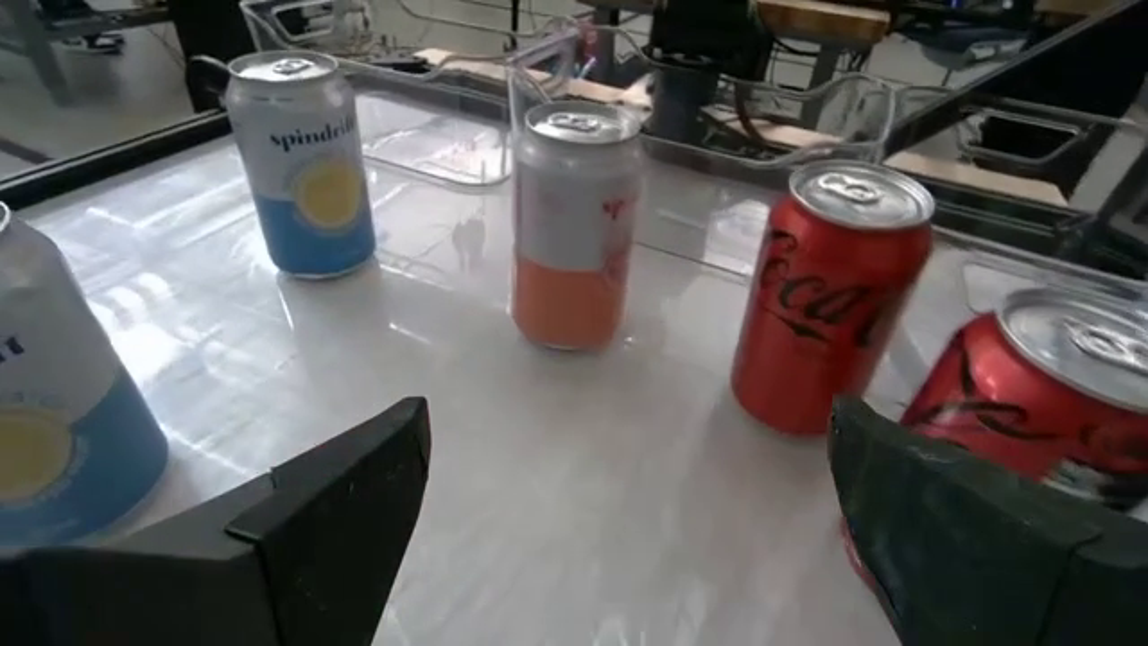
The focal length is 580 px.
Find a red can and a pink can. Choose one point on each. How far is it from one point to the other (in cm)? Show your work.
Red can: pixel (829, 295), depth ~ 23.4 cm
Pink can: pixel (574, 226), depth ~ 28.5 cm
Gap in the image plane ~ 10.9 cm
Depth gap = 28.5 - 23.4 = 5.1 cm
Straight-line distance = sqrt(gap in the image plane**2 + depth gap**2) = sqrt(10.9**2 + 5.1**2) = 12.0 cm
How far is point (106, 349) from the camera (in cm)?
21.4
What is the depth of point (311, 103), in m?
0.31
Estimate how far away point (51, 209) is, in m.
0.42
